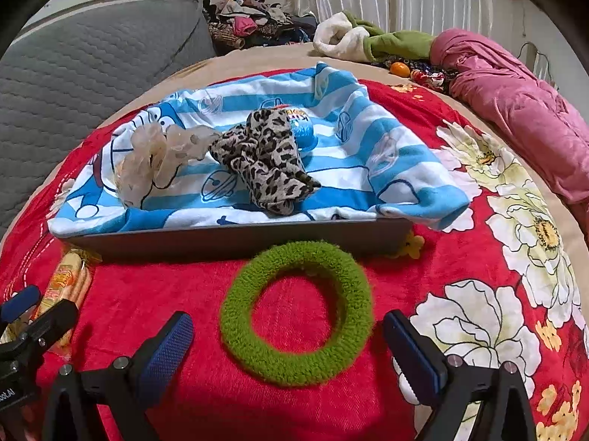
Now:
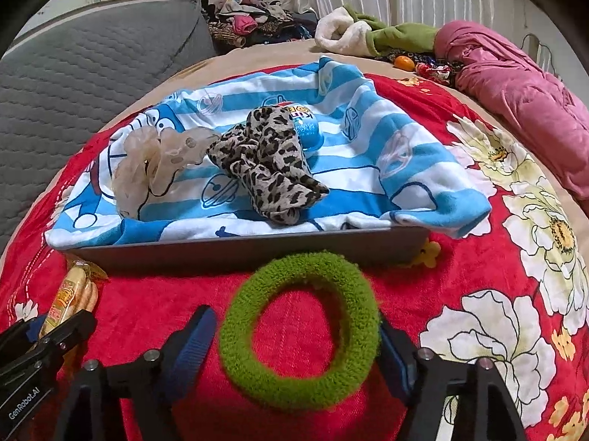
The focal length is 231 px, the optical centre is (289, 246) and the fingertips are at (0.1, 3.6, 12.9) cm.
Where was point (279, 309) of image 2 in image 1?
[274, 292]
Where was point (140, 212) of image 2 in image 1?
[143, 203]
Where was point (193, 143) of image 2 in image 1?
[197, 140]
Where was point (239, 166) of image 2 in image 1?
[239, 162]
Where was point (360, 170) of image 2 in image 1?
[350, 170]
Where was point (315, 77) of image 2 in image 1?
[311, 81]
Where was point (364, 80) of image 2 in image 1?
[358, 86]
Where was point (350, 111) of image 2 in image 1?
[343, 115]
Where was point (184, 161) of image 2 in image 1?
[187, 157]
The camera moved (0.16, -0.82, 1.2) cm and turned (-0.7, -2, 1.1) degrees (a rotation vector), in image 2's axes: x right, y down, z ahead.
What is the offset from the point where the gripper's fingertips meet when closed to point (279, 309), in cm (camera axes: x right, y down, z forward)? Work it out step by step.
Same point in image 1: (274, 292)
Lens distortion: small
Without the rotation = (274, 292) rotated by (0.7, 2, -1.1) degrees = (283, 289)
Disparity in y = 289 - 309 = -20 px
Pixels from centre = 289 - 246 = 43 px
Depth = (focal length × move down - pixels from centre × move ahead) / disparity = (231 × (-0.82) - 43 × 1.2) / (-20) = (-189.42 - 51.6) / (-20) = -241.02 / (-20) = 12.1 cm
Right of the camera = (x - centre x) × depth / focal length = (279 - 289) × 12.1 / 231 = -0.5 cm
Down from the camera = (y - centre y) × depth / focal length = (309 - 246) × 12.1 / 231 = 3.3 cm
Offset = (right, down, depth) - fingertips = (-0.5, 3.3, 12.1) - (0.1, 3.6, 12.9) = (-0.6, -0.3, -0.8) cm
Would closing now pinch that exact spot? yes
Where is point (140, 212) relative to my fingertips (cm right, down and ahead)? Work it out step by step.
Same point in image 1: (143, 203)
Lens distortion: large, but it has little effect on this depth
Without the rotation = (143, 203) rotated by (0.7, 2, -1.1) degrees = (153, 204)
Disparity in x = 153 - 140 = 13 px
Pixels from centre = 153 - 289 = -136 px
Depth = (focal length × move right - pixels from centre × move ahead) / disparity = (231 × 0.16 - (-136) × 1.2) / 13 = (36.96 - (-163.2)) / 13 = 200.16 / 13 = 15.4 cm
Right of the camera ≈ -11.8 cm
Down from the camera ≈ -2.7 cm
Offset = (right, down, depth) - fingertips = (-11.8, -2.7, 15.4) - (0.1, 3.6, 12.9) = (-11.9, -6.3, 2.5) cm
Would closing now pinch that exact spot? no
